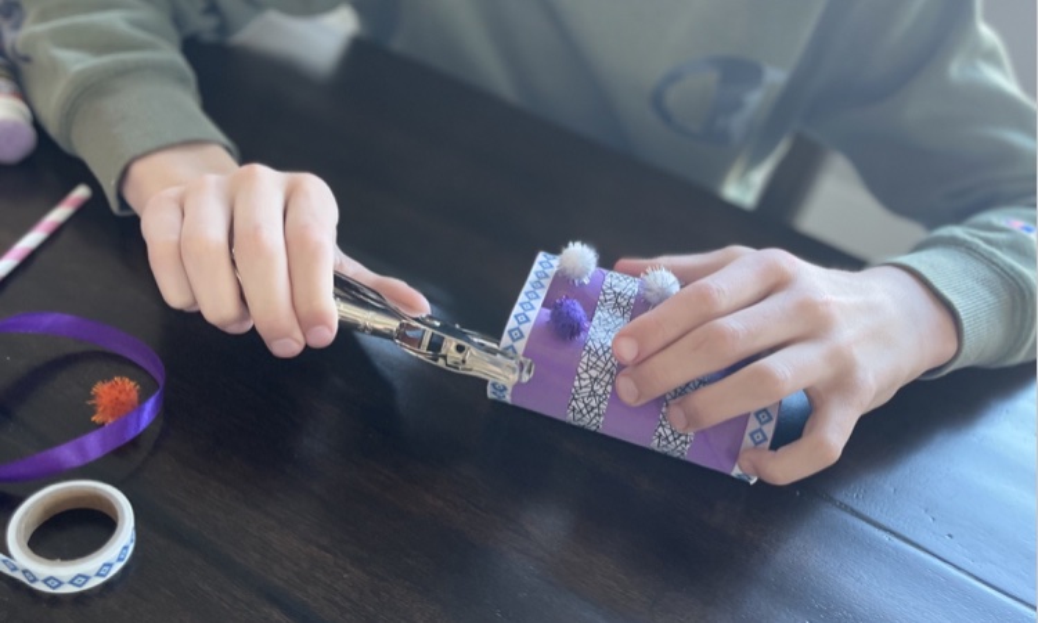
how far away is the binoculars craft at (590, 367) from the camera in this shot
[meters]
~0.427 m
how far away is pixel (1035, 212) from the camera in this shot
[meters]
~0.538 m
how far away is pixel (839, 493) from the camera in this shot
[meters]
~0.446 m
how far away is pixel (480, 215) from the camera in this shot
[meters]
~0.522 m
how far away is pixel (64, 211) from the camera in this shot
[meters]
~0.475 m
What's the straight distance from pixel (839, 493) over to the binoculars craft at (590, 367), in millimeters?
~100 mm
